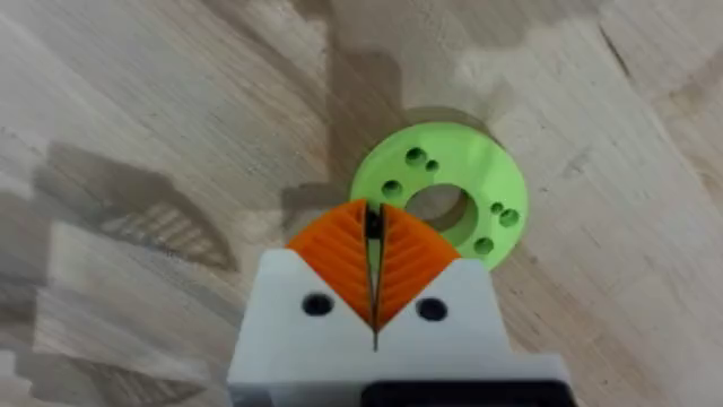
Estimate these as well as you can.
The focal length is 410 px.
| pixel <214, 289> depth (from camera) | 23.9 cm. |
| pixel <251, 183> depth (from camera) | 21.3 cm. |
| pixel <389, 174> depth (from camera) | 20.8 cm. |
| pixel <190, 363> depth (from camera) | 26.3 cm. |
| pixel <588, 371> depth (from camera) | 28.5 cm. |
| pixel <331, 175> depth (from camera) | 21.3 cm. |
